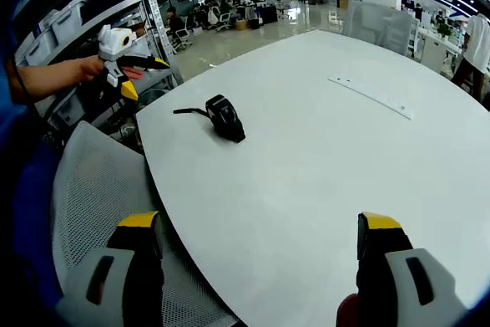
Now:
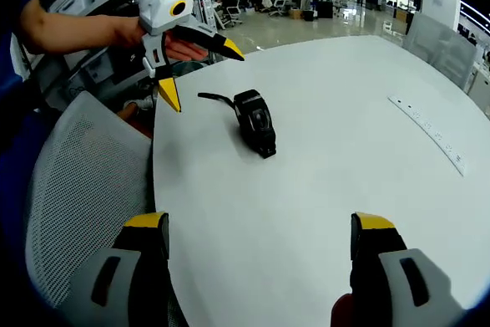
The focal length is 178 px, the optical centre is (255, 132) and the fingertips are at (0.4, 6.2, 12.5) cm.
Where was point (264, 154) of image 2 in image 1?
[237, 140]
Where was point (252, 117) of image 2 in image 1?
[222, 112]
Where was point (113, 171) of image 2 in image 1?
[121, 181]
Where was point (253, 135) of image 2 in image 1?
[225, 127]
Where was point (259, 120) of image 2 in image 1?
[227, 114]
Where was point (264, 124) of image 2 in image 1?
[232, 116]
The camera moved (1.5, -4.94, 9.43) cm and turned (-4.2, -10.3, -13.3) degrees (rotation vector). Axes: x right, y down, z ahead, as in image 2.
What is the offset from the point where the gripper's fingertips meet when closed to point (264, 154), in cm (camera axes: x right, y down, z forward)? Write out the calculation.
Match in image 1: (237, 140)
Lens distortion: small
Corrected for the turn = (237, 140) rotated by (4.2, 10.3, 13.3) degrees = (269, 126)
Shift in y = 126 - 154 = -28 px
Pixels from centre = 126 - 132 = -6 px
Depth = (focal length · move down - pixels from centre · move ahead) / shift = (178 · (-4.94) - (-6) · 9.43) / (-28) = (-879.32 - (-56.58)) / (-28) = -822.74 / (-28) = 29.4 cm
Right of the camera = (x - centre x) · depth / focal length = (264 - 255) · 29.4 / 178 = 1.5 cm
Down from the camera = (y - centre y) · depth / focal length = (154 - 132) · 29.4 / 178 = 3.6 cm
From the fingertips = (right, down, depth) - fingertips = (1.5, 3.6, 29.4) - (0.4, 6.2, 12.5) = (1.1, -2.6, 16.9) cm
Between the fingers? no
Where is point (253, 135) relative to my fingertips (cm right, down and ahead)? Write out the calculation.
Match in image 1: (225, 127)
Lens distortion: small
Corrected for the turn = (225, 127) rotated by (4.2, 10.3, 13.3) degrees = (260, 111)
Shift in y = 111 - 135 = -24 px
Pixels from centre = 111 - 132 = -21 px
Depth = (focal length · move down - pixels from centre · move ahead) / shift = (178 · (-4.94) - (-21) · 9.43) / (-24) = (-879.32 - (-198.03)) / (-24) = -681.29 / (-24) = 28.4 cm
Right of the camera = (x - centre x) · depth / focal length = (253 - 255) · 28.4 / 178 = -0.3 cm
Down from the camera = (y - centre y) · depth / focal length = (135 - 132) · 28.4 / 178 = 0.5 cm
From the fingertips = (right, down, depth) - fingertips = (-0.3, 0.5, 28.4) - (0.4, 6.2, 12.5) = (-0.7, -5.7, 15.9) cm
Between the fingers? no
